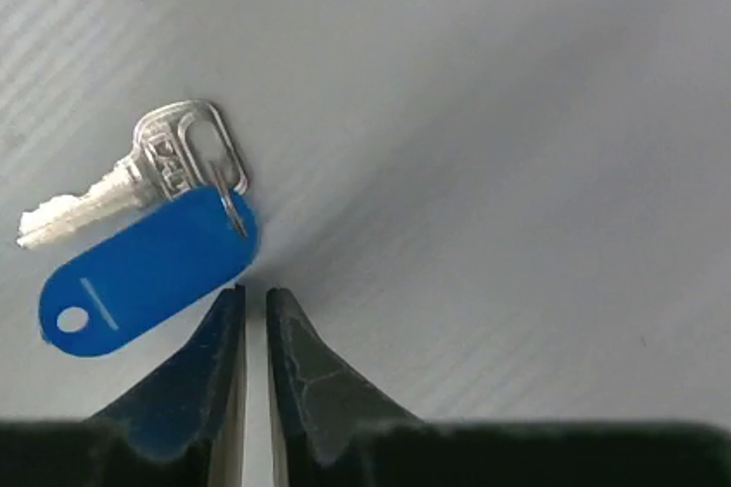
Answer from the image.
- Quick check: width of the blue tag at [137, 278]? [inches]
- Around 0.8 in, I'd say.
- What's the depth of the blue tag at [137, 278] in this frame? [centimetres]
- Looks like 13.9 cm.
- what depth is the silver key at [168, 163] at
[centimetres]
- Depth: 14.5 cm.
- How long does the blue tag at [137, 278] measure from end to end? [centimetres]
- 4.9 cm.
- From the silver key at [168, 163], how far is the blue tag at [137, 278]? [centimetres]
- They're about 2.6 cm apart.
